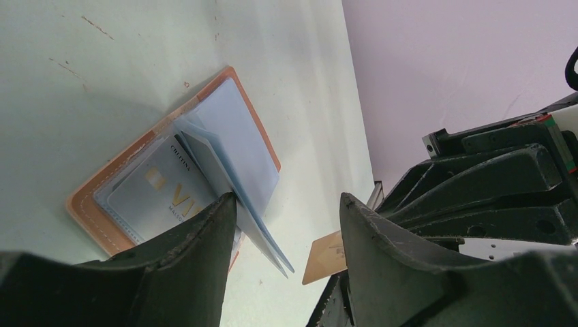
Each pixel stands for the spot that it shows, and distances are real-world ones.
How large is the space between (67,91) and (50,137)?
2.2 cm

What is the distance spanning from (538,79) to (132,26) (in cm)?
71.5

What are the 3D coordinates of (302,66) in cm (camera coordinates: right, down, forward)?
(1.6, -12.6, 37.5)

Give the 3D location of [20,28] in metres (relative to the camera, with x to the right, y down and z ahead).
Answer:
(-0.106, -0.054, 0.115)

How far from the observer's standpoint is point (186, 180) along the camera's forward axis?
18.0cm

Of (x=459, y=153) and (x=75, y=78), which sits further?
(x=459, y=153)

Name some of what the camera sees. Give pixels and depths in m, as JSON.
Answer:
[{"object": "thin tan plastic credit card", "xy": [326, 255], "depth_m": 0.181}]

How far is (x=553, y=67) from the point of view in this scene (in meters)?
0.559

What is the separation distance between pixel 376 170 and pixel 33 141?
72.1 centimetres

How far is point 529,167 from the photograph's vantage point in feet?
0.464

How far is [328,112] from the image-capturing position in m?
0.448

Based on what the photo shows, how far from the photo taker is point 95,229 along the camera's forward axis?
0.426ft

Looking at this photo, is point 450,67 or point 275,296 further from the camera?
point 450,67

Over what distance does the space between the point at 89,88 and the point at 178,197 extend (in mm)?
72

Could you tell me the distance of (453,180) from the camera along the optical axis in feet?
0.557

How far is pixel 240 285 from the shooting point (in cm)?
21.5

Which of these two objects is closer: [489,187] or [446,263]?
[446,263]

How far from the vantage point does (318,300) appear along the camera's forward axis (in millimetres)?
338
